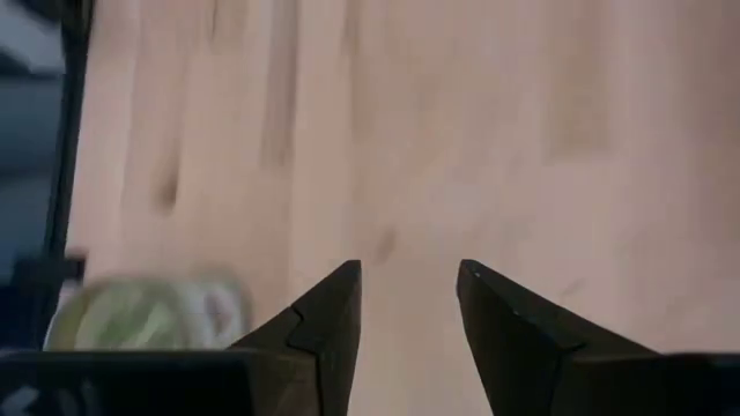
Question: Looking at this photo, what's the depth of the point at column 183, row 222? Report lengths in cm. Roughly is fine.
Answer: about 29 cm

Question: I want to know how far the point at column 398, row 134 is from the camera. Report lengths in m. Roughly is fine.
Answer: about 0.28 m

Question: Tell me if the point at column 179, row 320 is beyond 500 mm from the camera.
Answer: no

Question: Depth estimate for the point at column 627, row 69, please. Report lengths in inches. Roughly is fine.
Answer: about 11 in

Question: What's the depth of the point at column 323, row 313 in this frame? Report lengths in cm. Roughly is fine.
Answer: about 7 cm

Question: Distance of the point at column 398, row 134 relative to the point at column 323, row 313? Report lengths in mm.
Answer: about 227 mm

